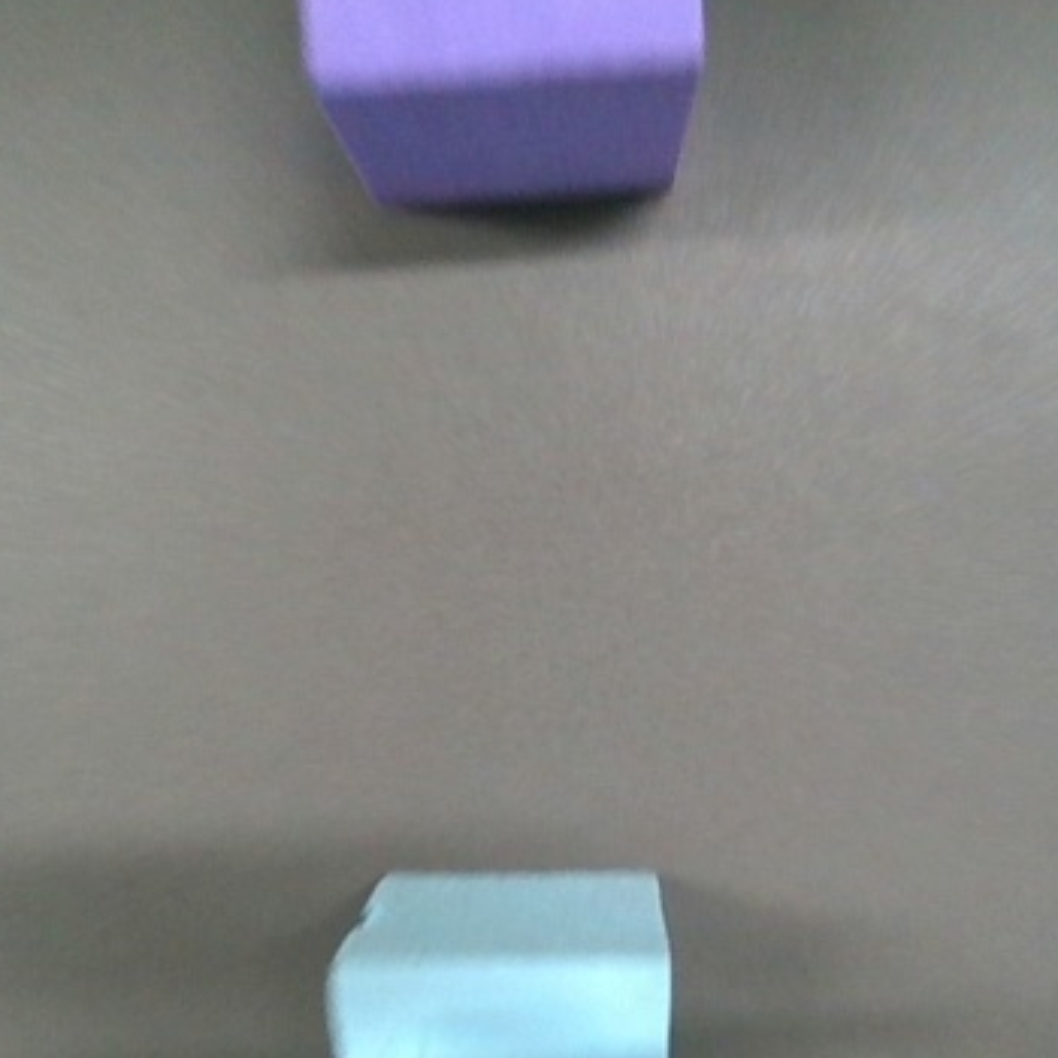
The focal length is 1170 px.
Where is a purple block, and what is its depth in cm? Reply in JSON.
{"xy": [470, 86], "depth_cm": 18.7}
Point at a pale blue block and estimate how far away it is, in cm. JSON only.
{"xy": [497, 1002], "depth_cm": 18.4}
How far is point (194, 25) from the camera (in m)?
0.236
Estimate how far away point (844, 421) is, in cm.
24.2
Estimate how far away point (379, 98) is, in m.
0.189
